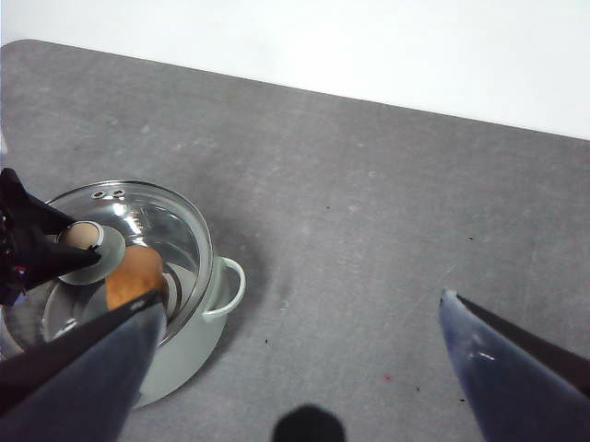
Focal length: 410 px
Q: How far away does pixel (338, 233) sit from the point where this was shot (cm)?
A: 64.1 cm
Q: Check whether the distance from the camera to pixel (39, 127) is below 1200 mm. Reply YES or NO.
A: YES
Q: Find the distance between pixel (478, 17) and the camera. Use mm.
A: 659 mm
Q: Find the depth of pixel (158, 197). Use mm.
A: 504 mm
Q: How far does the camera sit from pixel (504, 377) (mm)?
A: 98 mm
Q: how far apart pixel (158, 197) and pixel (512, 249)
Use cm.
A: 51.0 cm
